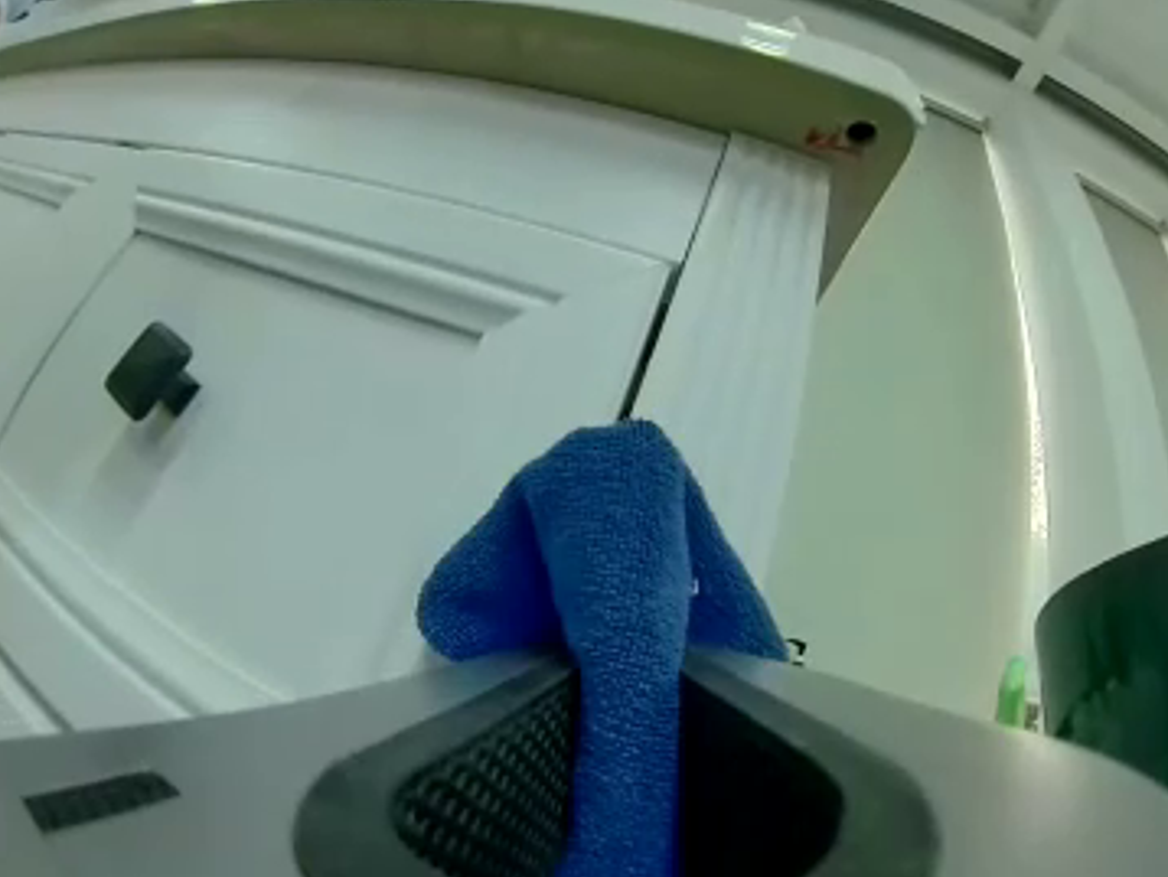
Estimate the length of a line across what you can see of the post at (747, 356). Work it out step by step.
Real span: about 5.0 cm
Endpoints: (659, 338), (807, 368)
Span in pixels = sqrt((807 - 659)^2 + (368 - 338)^2) = 151 px
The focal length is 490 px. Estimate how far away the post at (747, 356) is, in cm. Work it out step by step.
Depth = focal length * real span / span in pixels = 490 * 5.0 / 151 = 16.2 cm
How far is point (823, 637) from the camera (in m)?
0.729
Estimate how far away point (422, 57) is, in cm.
22.3
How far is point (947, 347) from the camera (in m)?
1.041
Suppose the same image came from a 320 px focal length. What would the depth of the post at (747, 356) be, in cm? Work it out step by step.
Depth = focal length * real span / span in pixels = 320 * 5.0 / 151 = 10.6 cm
